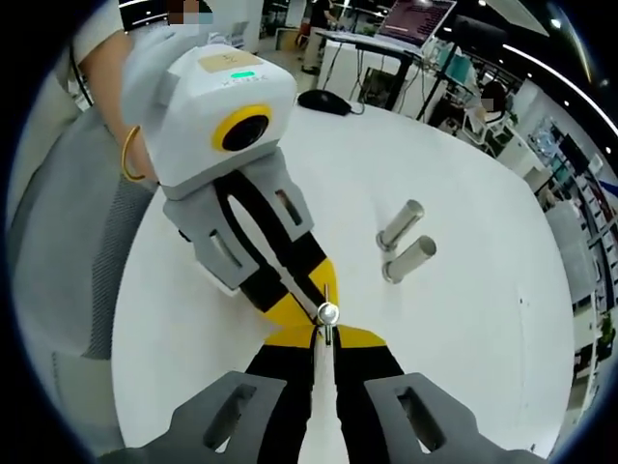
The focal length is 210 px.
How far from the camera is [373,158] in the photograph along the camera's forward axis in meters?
0.303

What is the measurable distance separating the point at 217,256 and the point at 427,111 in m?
2.232

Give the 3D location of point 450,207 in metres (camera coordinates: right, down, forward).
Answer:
(0.214, -0.047, 0.282)

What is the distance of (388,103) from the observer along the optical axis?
2.168 feet

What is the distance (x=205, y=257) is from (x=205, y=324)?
0.092 m

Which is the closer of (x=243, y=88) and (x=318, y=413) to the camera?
(x=243, y=88)

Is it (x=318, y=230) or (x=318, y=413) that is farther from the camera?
(x=318, y=230)

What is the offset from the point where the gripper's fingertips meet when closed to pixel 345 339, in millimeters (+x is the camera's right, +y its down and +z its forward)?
(9, -13, -38)

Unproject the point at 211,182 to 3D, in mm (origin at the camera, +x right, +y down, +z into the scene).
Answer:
(-60, -31, 102)

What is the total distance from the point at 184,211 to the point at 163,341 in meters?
0.135

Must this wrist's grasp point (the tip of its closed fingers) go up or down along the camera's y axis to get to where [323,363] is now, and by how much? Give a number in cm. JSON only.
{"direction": "down", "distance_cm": 4.7}

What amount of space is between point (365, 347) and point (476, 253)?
27.6 cm

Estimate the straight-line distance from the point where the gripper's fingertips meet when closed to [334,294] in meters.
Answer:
0.026

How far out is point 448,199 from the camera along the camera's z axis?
29.2 centimetres

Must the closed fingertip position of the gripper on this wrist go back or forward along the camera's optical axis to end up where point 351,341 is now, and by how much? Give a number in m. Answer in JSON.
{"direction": "back", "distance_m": 0.040}

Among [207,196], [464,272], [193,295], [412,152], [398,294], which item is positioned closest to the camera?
[207,196]

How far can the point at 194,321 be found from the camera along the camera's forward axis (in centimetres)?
14.8

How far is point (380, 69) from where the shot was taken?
130.0 cm

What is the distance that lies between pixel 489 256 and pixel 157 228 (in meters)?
0.469

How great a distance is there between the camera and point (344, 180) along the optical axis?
0.263 m

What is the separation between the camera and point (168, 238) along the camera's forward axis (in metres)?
0.180

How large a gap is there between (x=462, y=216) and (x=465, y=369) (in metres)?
0.236

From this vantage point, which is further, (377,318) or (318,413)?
(377,318)

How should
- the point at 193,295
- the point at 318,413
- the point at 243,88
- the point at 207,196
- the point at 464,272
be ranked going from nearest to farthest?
the point at 243,88 < the point at 207,196 < the point at 318,413 < the point at 193,295 < the point at 464,272

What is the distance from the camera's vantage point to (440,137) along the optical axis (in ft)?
1.395

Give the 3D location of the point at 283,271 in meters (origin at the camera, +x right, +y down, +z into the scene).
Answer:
(-0.033, 0.032, 0.188)

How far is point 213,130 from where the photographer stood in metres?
0.062
